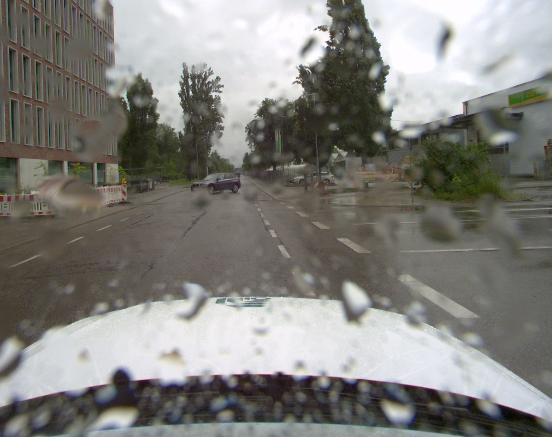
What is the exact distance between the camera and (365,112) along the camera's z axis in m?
22.1

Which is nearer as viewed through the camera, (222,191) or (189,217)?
(189,217)

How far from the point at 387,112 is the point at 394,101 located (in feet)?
4.07

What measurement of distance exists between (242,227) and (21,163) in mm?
20700

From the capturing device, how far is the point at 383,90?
21958 millimetres

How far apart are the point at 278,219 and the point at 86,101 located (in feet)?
92.7

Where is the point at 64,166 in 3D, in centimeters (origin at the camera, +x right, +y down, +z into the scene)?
(-1771, -419, 2613)

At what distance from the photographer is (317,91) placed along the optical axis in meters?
24.0

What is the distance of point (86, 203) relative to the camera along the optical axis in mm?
15196

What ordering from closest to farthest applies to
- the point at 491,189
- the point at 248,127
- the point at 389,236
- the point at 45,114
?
the point at 389,236 < the point at 491,189 < the point at 45,114 < the point at 248,127

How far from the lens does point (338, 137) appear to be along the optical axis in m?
24.1

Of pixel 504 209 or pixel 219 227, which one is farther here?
pixel 504 209

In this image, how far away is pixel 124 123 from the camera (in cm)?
7194

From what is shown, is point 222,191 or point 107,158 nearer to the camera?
point 222,191

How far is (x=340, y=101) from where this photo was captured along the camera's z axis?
22.2m

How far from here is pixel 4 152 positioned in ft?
63.6

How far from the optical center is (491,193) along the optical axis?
50.1 ft

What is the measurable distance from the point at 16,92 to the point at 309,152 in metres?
25.8

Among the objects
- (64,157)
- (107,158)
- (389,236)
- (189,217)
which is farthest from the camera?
(107,158)

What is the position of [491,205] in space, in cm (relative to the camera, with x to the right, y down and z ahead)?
(878, -66, 1518)

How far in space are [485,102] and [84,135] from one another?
39783mm

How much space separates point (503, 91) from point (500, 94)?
427mm

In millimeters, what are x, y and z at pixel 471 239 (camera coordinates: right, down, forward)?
(3909, 363, 7523)
